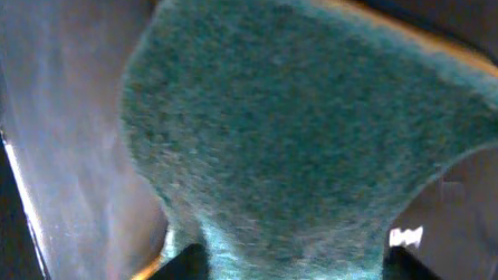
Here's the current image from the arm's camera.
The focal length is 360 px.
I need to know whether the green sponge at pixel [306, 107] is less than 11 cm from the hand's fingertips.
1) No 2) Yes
2
